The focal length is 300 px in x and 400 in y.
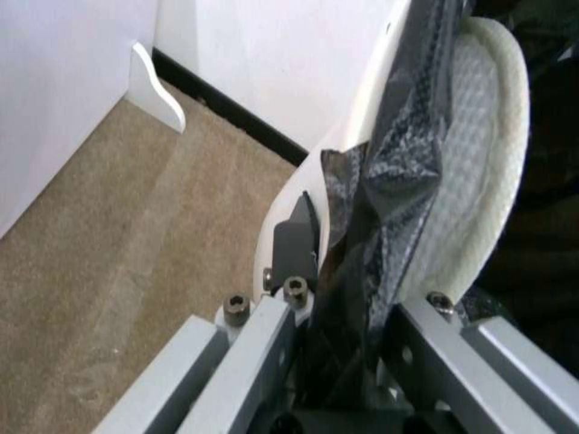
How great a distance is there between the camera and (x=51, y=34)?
36.8 cm

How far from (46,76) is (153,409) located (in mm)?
468

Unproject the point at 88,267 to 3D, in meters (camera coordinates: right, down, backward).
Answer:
(-0.323, 0.063, -0.467)

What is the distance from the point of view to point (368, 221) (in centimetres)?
8.4

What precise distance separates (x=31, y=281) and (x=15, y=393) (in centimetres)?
11.7

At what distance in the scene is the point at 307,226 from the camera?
0.395 ft

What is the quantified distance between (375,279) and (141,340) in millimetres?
474

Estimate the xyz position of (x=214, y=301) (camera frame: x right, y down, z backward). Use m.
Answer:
(-0.140, 0.121, -0.545)

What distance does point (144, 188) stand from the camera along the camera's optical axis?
582 millimetres

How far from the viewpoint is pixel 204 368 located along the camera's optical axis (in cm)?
7.5

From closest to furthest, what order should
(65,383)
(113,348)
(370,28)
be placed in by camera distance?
(65,383), (113,348), (370,28)

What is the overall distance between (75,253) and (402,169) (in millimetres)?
541

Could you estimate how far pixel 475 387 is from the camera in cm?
6.4

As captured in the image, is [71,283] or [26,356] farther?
[71,283]

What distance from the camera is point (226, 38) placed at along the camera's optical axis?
68.2 centimetres

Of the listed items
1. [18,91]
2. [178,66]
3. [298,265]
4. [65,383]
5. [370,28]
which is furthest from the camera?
[178,66]

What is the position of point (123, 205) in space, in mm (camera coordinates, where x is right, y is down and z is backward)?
(-309, -13, -544)

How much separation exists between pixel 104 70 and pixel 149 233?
232 mm

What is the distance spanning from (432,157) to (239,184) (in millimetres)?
654

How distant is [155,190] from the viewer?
593 mm

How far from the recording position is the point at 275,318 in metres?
0.08

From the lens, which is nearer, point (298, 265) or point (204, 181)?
point (298, 265)

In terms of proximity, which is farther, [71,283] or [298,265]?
[71,283]
